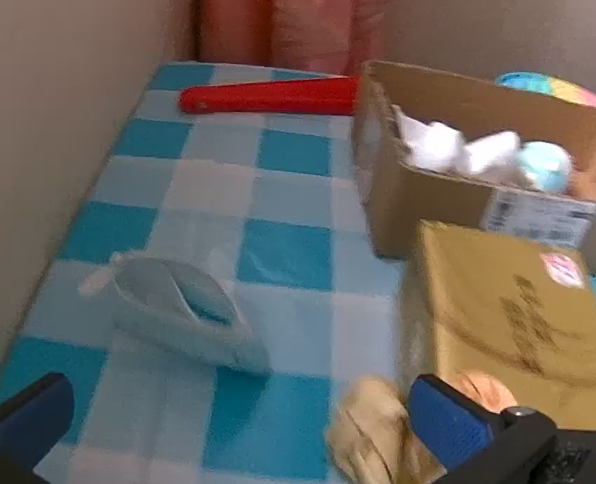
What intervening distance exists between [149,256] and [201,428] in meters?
0.080

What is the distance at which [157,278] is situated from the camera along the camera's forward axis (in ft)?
0.745

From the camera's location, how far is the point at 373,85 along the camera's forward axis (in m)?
0.326

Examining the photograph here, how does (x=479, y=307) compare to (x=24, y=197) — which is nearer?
(x=479, y=307)

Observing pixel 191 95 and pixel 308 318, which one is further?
pixel 191 95

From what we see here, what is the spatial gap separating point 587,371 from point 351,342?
11.9 cm

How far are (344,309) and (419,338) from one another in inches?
2.63

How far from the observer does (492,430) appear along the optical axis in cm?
9.5

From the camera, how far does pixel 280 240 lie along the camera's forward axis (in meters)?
0.314

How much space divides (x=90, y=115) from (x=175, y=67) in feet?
0.616

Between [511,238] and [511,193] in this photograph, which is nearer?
[511,238]

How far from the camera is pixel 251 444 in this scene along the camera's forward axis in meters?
0.214

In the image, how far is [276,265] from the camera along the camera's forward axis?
0.297 metres

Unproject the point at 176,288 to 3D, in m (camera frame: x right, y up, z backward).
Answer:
(-0.053, -0.020, -0.224)

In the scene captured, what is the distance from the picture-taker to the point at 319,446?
21.7 cm

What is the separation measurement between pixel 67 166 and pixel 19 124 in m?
0.070

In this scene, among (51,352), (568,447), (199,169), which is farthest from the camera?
(199,169)

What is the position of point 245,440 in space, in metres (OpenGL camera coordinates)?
(-0.022, -0.086, -0.215)

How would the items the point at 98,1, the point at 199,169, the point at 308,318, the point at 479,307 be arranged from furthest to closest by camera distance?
the point at 199,169
the point at 98,1
the point at 308,318
the point at 479,307

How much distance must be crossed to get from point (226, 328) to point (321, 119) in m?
0.275

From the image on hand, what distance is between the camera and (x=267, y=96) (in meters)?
0.429

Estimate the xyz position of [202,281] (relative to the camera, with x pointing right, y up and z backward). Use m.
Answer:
(-0.040, -0.016, -0.218)

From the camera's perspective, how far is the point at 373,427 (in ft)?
0.634
